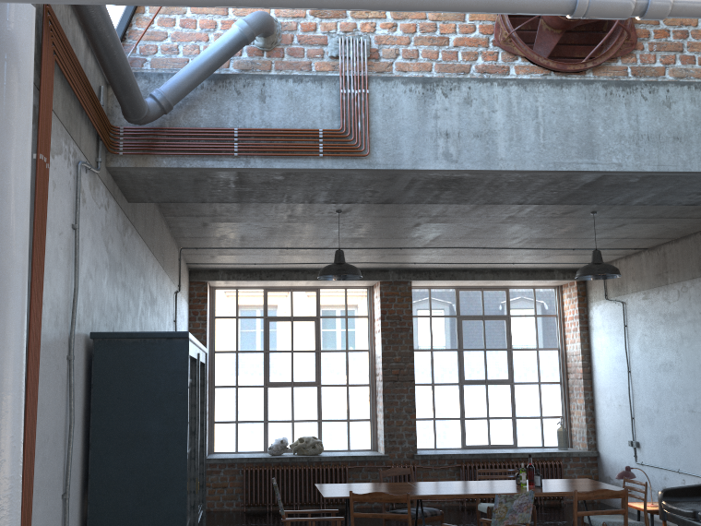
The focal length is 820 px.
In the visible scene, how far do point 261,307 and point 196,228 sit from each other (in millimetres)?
4621

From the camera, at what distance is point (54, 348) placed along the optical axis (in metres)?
3.93

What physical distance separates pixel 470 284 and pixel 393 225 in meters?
4.95

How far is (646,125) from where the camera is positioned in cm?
587

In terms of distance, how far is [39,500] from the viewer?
12.0 feet

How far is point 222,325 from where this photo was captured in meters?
14.3

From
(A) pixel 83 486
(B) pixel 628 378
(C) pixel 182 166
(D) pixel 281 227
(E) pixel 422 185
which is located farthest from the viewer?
(B) pixel 628 378

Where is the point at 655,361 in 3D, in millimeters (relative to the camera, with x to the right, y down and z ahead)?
(4373, 1408, 12052)

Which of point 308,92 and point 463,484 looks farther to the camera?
point 463,484

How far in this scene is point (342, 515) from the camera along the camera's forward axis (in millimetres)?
12633

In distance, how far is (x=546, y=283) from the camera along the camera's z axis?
14756 mm

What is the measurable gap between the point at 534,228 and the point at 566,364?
5176mm

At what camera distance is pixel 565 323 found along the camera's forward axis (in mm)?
14919

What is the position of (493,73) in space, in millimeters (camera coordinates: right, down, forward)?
(1019, -1360, 5901)

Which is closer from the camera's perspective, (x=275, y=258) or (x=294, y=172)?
(x=294, y=172)

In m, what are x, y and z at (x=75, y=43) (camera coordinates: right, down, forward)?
(-1.50, -1.19, 4.36)

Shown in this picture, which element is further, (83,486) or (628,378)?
(628,378)

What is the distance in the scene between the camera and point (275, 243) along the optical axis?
11.2m

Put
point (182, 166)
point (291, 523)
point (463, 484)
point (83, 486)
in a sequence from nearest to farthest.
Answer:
point (83, 486) < point (182, 166) < point (463, 484) < point (291, 523)

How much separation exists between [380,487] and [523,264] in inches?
236

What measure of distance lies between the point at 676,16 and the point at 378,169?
320 centimetres

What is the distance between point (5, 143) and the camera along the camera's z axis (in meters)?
2.36

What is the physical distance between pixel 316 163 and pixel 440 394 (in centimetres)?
974
